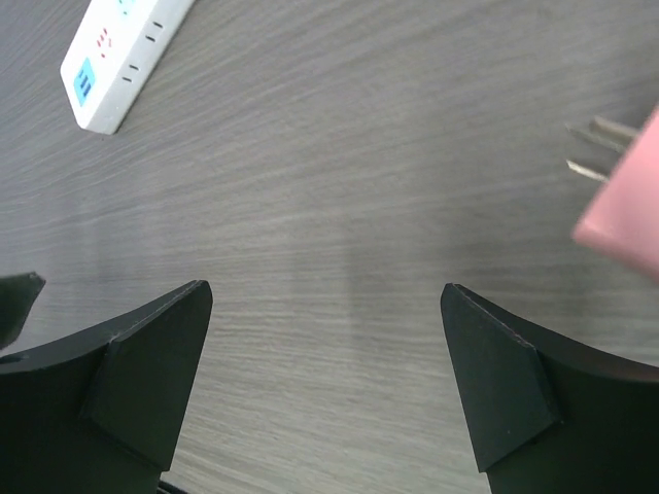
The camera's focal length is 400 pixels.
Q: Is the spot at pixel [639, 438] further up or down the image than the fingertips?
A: Down.
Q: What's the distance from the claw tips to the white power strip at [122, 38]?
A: 29.4 centimeters.
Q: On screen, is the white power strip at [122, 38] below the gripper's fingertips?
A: No.
